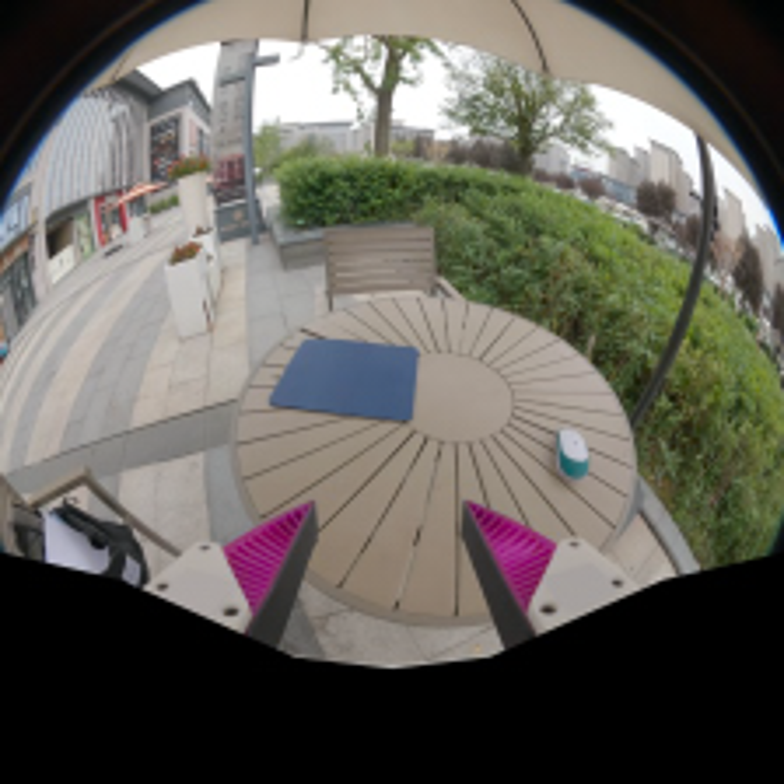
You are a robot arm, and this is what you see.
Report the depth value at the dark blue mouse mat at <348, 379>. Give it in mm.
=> about 572 millimeters
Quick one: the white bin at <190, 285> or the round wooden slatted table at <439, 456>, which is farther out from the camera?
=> the white bin
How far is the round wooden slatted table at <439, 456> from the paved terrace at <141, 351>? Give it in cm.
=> about 257.0 centimeters
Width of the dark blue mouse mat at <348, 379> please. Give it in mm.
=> about 255 millimeters
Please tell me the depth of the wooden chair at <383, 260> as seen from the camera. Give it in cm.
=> about 120.7 centimeters
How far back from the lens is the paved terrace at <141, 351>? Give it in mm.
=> about 1848 millimeters
